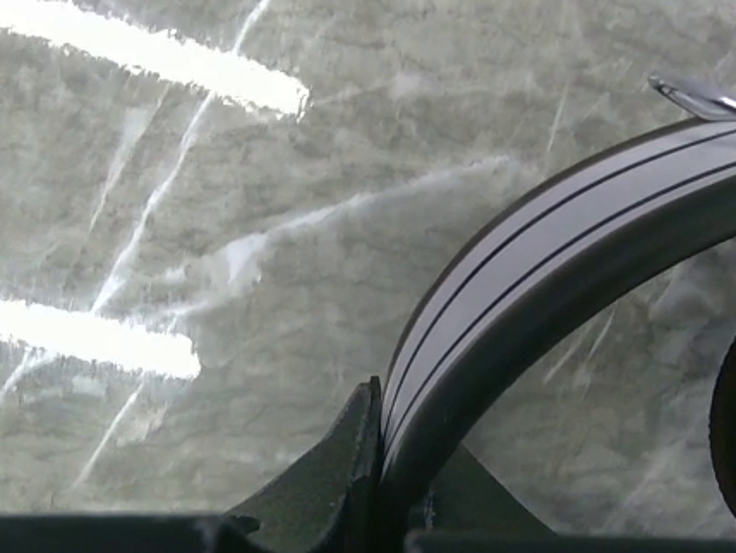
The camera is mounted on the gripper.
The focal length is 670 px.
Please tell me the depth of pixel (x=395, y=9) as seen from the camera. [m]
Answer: 0.188 m.
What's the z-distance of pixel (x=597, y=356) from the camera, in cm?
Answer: 20.9 cm.
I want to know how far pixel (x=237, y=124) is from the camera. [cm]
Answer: 18.9 cm.
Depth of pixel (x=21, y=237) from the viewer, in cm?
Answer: 18.9 cm.
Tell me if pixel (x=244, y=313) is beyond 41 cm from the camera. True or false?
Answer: False.
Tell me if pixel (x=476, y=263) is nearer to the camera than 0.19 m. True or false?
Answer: True.
